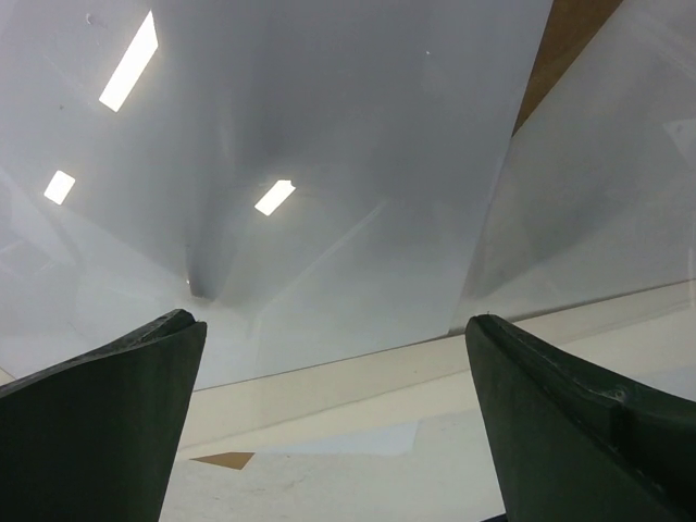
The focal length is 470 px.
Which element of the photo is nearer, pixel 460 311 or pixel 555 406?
pixel 555 406

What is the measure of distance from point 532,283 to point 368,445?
117 mm

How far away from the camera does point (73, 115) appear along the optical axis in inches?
4.46

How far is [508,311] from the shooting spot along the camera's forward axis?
16.1 cm

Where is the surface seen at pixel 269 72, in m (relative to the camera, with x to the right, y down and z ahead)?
(-0.018, -0.043, 0.107)

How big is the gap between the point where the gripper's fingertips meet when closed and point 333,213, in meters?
0.035

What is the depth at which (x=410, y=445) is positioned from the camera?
22.2 centimetres

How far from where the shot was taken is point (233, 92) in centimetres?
11.0

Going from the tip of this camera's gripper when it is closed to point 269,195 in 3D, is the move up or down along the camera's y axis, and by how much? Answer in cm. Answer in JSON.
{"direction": "up", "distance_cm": 3.6}

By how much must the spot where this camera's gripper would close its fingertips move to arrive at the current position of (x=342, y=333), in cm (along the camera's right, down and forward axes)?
(0.3, 0.8, 1.8)

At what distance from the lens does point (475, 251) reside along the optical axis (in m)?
0.143

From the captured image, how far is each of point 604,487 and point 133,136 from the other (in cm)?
12.3

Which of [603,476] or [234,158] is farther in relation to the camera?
[234,158]

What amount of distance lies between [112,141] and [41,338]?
0.093m

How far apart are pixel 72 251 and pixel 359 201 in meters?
0.088

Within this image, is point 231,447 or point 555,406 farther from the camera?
point 231,447

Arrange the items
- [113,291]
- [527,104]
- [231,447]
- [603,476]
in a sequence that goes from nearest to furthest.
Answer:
[603,476], [527,104], [113,291], [231,447]

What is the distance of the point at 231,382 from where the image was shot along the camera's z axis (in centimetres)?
18.6

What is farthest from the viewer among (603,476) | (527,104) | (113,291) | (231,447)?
(231,447)

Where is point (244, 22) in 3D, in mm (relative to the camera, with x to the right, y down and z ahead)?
(-22, -51, 100)

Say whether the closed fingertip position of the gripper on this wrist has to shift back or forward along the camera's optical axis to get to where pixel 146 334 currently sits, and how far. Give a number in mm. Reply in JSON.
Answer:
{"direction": "back", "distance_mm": 33}

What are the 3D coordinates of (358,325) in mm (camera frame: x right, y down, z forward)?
(4, 23, 165)

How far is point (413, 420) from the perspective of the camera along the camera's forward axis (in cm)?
20.7

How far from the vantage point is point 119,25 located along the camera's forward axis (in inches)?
3.94

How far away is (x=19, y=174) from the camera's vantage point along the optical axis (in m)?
0.124

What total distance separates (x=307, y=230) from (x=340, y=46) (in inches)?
2.04

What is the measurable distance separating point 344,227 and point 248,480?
0.173 metres
